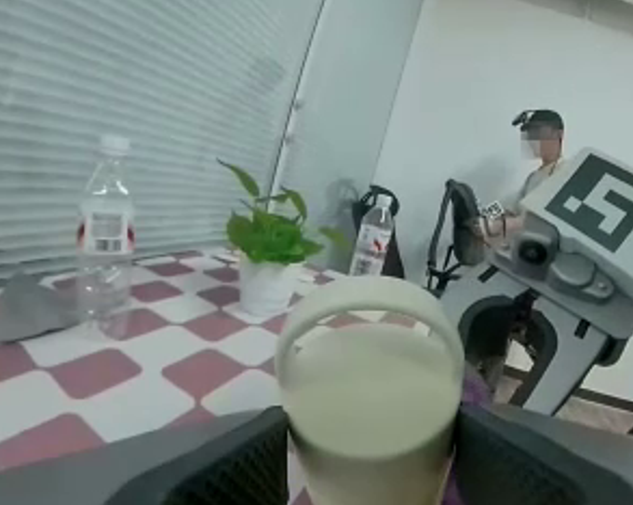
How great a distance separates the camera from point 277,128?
94.1 centimetres

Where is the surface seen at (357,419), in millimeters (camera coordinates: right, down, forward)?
(11, 49, 89)

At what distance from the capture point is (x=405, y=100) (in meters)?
1.89

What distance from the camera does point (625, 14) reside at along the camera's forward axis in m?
1.37

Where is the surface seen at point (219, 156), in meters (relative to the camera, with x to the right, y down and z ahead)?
(-0.239, -0.231, 0.774)

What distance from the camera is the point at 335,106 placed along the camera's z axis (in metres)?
1.21

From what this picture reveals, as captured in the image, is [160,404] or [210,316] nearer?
[160,404]

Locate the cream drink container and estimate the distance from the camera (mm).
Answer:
[364,445], 84 mm

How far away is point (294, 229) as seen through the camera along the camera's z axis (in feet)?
1.68

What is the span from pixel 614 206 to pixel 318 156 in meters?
1.15

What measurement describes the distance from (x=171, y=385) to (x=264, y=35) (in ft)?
2.62

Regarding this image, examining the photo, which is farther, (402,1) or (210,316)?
(402,1)

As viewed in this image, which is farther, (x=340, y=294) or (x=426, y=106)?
(x=426, y=106)

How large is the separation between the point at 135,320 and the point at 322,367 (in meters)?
0.41

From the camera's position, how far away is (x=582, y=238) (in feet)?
0.48

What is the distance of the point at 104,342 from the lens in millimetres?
362

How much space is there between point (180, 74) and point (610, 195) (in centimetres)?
70.5

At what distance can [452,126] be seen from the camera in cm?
181.9

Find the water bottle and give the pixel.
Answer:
[104, 214]
